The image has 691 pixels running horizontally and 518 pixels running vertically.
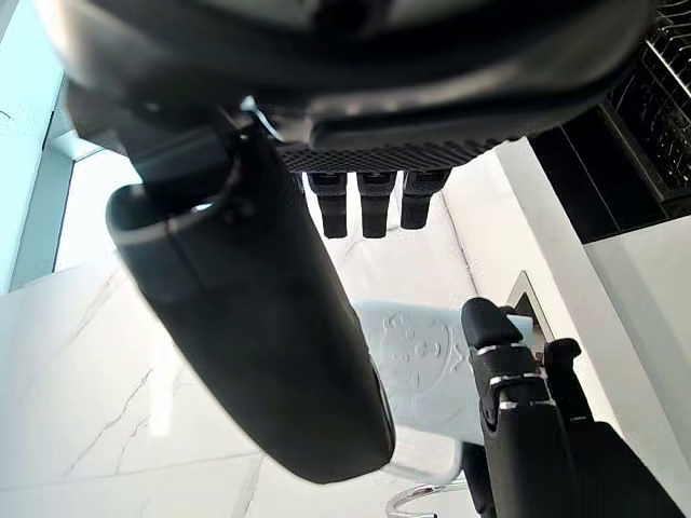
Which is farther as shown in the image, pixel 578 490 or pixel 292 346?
pixel 578 490

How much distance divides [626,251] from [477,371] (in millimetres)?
344

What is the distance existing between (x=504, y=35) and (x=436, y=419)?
17.2 cm

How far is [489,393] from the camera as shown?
12.7 cm

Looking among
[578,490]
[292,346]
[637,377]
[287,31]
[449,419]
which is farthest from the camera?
[637,377]

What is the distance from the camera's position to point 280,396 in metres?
0.065

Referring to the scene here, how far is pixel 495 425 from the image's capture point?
0.391 ft

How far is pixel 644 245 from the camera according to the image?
1.179 ft

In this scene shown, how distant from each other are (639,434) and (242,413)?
373 millimetres

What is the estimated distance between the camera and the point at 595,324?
321mm

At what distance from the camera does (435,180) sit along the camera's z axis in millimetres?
133

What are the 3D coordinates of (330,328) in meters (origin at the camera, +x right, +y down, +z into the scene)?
(-0.004, 0.013, 0.064)

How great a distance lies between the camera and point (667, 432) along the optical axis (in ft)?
0.899

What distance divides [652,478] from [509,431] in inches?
1.52

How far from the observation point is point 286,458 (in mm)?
72

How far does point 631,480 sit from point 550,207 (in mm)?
350

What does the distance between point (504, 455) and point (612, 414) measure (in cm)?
28.1

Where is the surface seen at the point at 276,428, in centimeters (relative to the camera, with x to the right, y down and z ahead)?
(-1.5, 3.5, 6.8)

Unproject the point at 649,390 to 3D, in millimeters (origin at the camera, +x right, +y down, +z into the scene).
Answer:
(273, 116, 290)

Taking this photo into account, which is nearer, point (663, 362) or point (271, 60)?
point (271, 60)

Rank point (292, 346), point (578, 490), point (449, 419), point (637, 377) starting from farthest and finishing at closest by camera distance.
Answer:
point (637, 377), point (449, 419), point (578, 490), point (292, 346)

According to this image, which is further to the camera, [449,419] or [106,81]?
[449,419]

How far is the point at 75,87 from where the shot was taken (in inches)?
1.80
